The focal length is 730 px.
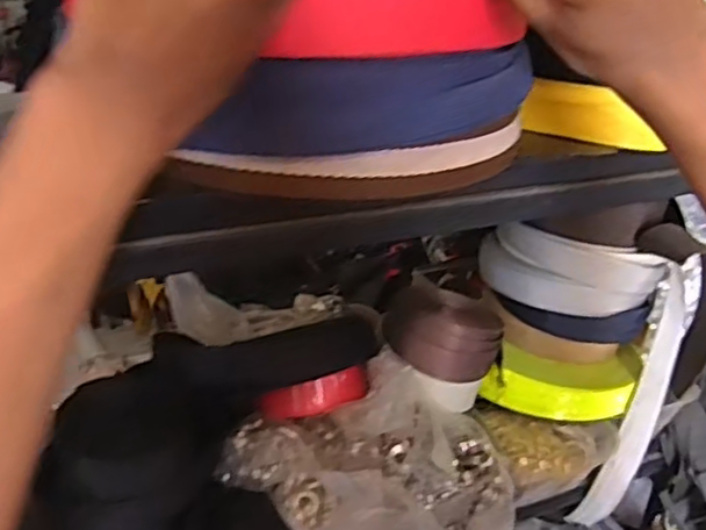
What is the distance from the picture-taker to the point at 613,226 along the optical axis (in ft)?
1.811

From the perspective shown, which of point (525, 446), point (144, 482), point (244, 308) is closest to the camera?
point (144, 482)

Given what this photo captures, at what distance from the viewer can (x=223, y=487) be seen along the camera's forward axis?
48.5 centimetres

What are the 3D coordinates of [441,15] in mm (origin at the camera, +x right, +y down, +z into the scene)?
(39, -108, 315)

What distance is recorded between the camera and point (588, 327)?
0.571 m

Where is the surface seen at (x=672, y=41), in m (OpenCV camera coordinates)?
(0.134, -0.093, 0.304)

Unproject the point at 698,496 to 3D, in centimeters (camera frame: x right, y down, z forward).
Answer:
(29.5, 19.8, 62.8)

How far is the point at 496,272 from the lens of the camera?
586 mm

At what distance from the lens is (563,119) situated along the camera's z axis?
472 millimetres

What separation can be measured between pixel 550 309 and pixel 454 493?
161mm

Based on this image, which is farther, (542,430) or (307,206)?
(542,430)

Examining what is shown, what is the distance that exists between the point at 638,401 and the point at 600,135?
229 mm

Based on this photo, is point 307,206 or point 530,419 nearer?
point 307,206

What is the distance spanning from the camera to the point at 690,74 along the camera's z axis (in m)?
0.308

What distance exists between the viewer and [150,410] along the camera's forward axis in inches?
18.47

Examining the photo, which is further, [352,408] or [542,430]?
[542,430]

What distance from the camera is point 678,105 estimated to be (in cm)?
30.6

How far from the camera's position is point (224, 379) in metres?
0.508

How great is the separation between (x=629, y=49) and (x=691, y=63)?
3.1 cm

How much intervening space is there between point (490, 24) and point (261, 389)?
0.298 m

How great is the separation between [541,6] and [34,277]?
0.727 feet

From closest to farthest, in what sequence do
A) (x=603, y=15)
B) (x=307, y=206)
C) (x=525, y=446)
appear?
(x=603, y=15) < (x=307, y=206) < (x=525, y=446)

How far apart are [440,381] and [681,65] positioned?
28.0cm
